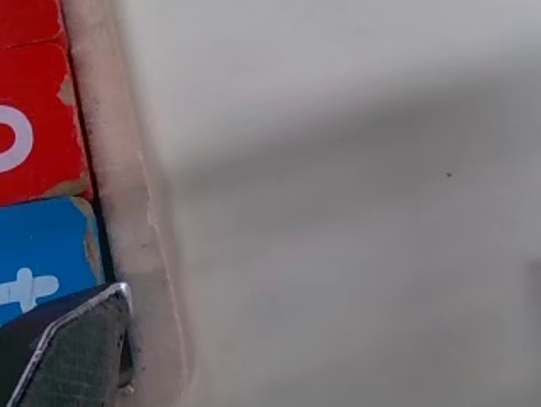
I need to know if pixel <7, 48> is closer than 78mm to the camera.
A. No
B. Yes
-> A
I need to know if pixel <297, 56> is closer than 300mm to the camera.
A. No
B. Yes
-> B
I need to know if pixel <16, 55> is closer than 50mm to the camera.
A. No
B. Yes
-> A
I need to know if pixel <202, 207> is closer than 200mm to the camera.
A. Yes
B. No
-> A
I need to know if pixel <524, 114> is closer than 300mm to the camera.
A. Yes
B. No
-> A
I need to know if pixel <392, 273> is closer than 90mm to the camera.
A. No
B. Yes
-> A
